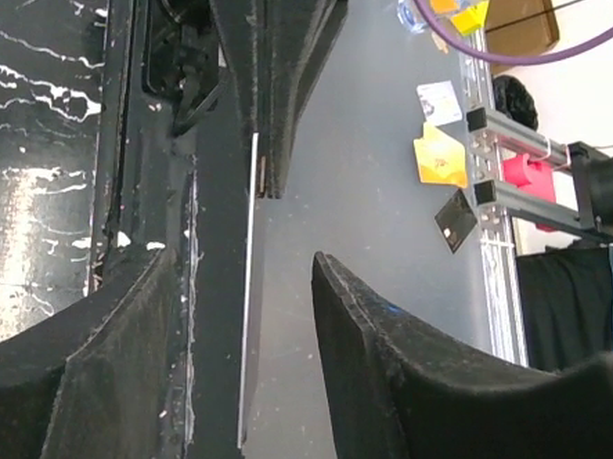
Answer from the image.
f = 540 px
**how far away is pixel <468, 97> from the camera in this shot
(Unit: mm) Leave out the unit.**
798

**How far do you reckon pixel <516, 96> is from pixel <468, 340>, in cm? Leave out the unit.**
167.1

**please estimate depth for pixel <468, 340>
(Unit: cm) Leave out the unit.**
68.1

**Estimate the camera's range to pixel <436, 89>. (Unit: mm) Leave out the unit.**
740

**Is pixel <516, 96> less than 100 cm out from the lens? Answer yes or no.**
no

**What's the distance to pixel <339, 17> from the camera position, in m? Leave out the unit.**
0.192

